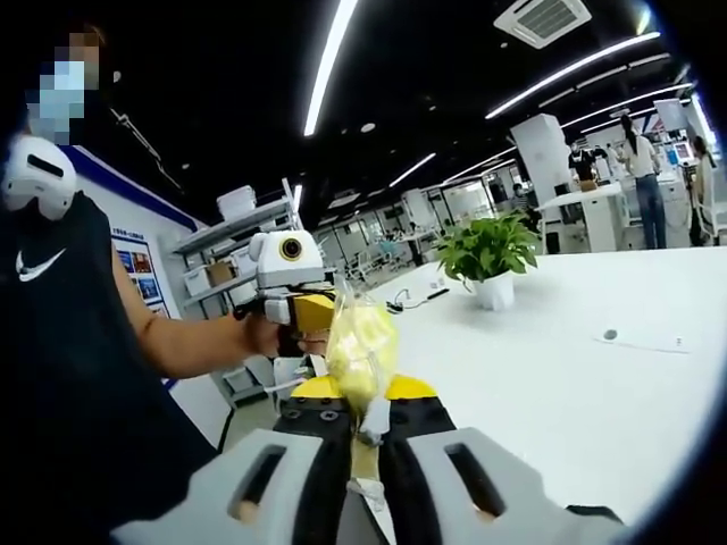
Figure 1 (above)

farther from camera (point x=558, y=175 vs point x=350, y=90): point x=558, y=175
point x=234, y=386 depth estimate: 2.15 m
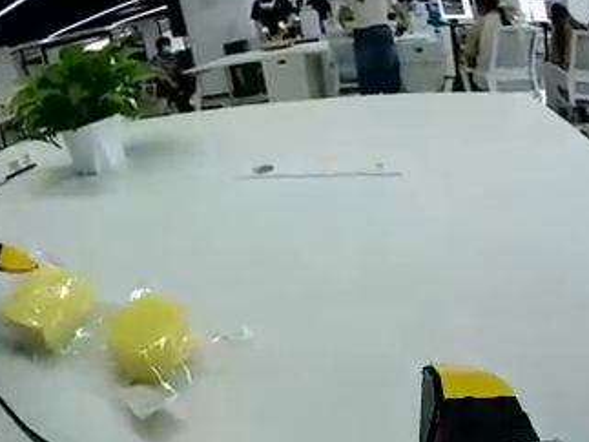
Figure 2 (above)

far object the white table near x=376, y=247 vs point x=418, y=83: point x=418, y=83
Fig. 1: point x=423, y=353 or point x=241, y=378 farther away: point x=241, y=378
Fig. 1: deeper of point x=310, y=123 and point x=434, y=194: point x=434, y=194
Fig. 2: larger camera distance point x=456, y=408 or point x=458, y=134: point x=458, y=134
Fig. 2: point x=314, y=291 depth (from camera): 0.39 m
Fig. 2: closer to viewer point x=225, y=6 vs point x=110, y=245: point x=110, y=245
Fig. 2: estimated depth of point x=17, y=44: 4.33 m
